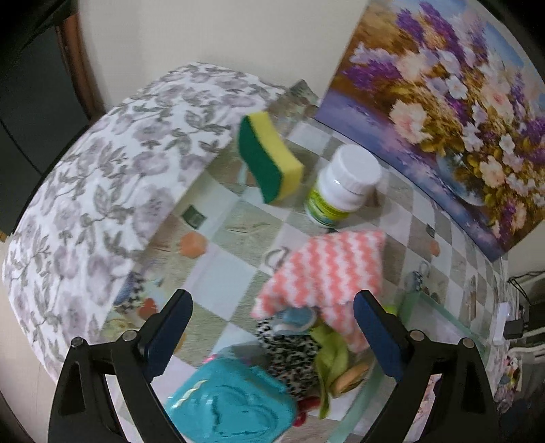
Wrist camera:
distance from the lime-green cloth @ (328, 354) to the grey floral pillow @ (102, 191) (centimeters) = 36.5
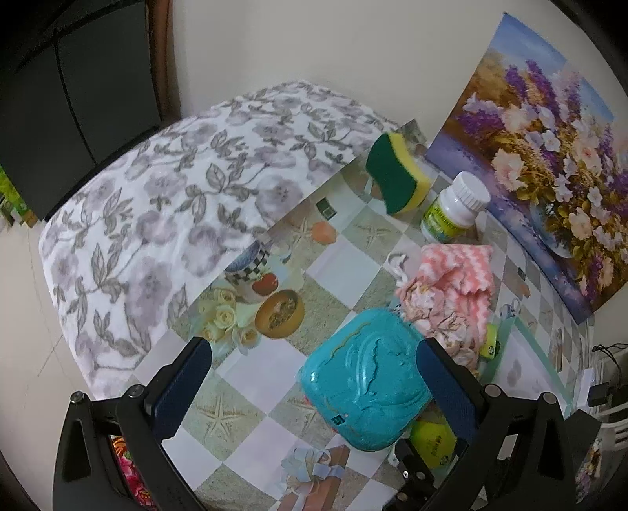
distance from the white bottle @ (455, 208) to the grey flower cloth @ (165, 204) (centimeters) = 36.6
